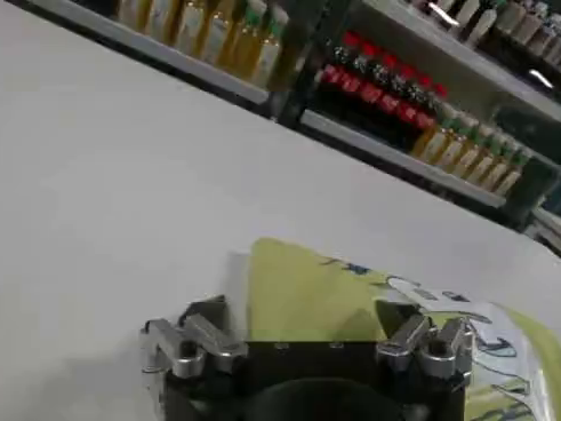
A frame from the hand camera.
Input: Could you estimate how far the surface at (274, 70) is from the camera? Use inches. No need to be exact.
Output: 42 inches.
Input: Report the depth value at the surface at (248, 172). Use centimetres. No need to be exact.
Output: 40 centimetres.
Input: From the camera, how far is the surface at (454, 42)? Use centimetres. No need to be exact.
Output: 110 centimetres.
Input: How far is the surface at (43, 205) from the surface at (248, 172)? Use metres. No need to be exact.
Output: 0.21 metres.
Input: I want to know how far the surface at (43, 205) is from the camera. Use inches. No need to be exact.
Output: 9 inches.
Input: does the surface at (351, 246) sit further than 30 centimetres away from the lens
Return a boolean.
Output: True
